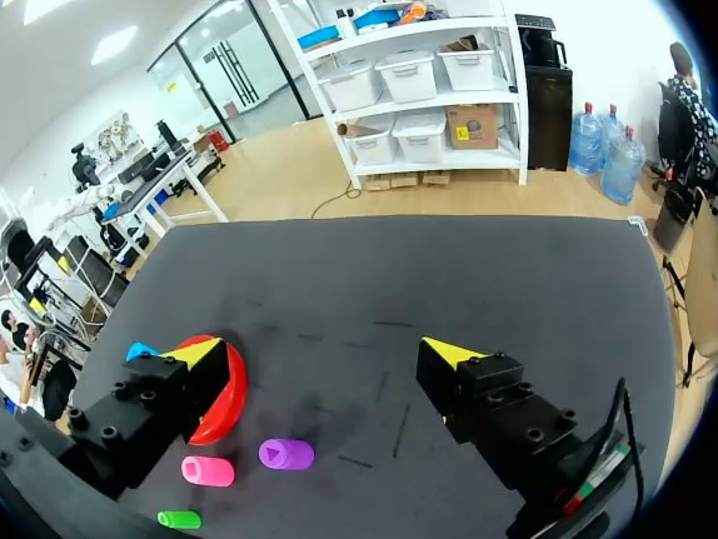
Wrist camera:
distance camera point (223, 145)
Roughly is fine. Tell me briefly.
Its depth is about 3.5 m.
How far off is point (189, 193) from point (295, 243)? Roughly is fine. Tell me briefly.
Roughly 3.5 m.
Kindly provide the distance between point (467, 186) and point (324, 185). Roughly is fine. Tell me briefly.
Somewhere around 1.0 m.
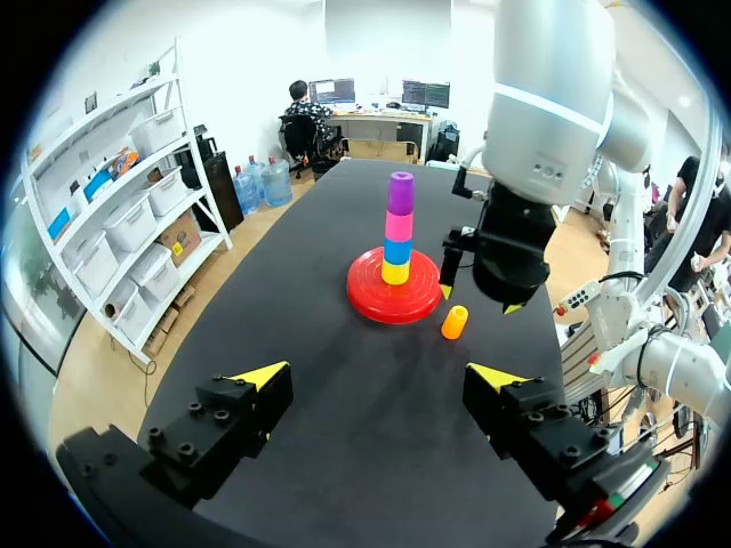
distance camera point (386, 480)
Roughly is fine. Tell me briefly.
Its depth is about 0.2 m.
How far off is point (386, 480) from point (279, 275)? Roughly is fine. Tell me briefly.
Roughly 0.4 m.
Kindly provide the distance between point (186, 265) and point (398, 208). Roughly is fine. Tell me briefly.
Somewhere around 1.6 m.
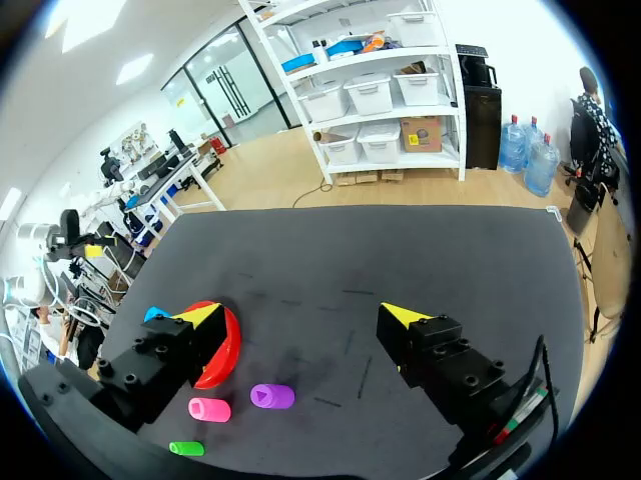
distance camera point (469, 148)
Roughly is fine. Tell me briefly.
Its depth is about 1.1 m.
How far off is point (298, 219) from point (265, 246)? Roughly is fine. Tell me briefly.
Roughly 0.1 m.
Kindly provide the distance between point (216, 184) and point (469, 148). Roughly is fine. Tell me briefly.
Somewhere around 3.0 m.
